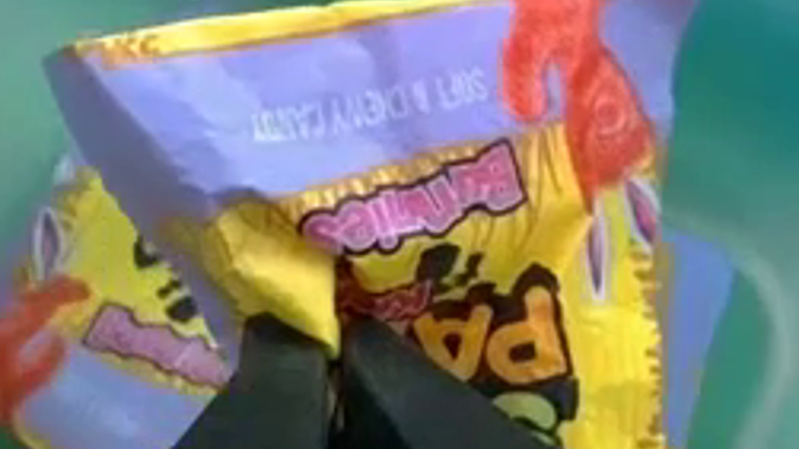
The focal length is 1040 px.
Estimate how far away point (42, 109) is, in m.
0.17
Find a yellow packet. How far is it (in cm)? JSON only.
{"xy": [377, 157], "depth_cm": 10.2}
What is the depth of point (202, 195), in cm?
9.9
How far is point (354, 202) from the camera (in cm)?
10.1
